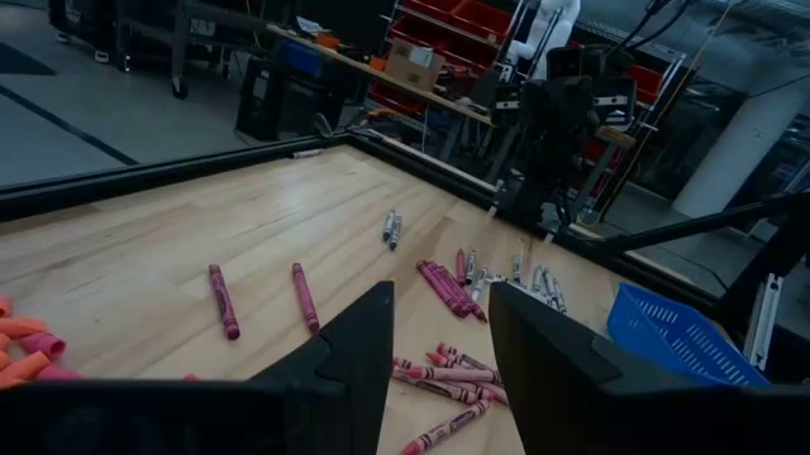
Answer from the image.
jaw tip to the magenta crayon near (215, 272) distance (m): 0.280
